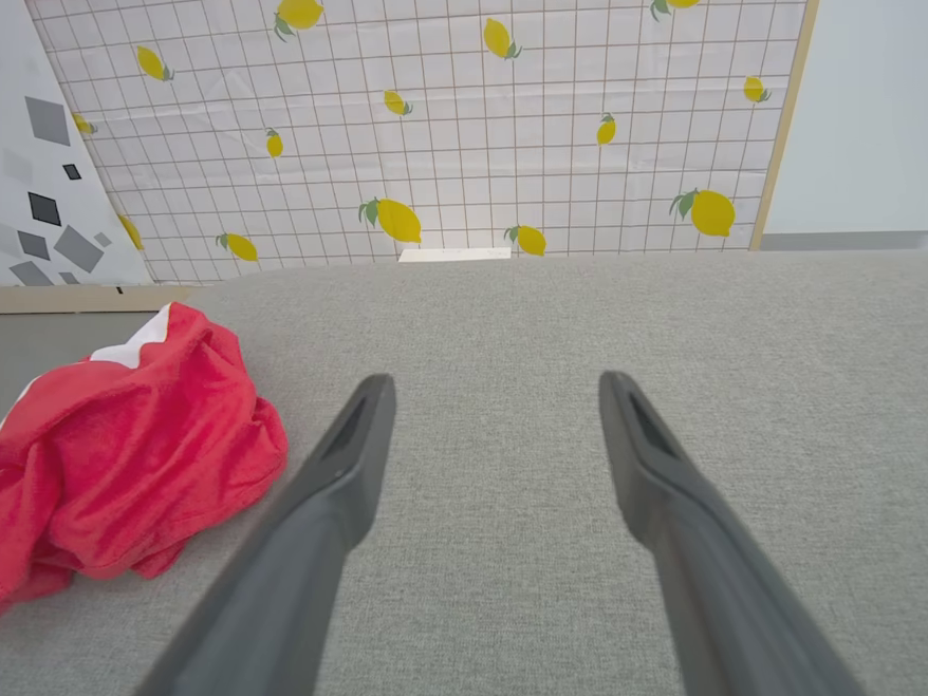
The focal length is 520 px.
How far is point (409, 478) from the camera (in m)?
0.279
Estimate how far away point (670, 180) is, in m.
0.898
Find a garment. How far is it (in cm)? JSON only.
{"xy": [104, 468], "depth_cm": 22.8}
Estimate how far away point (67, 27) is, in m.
0.823
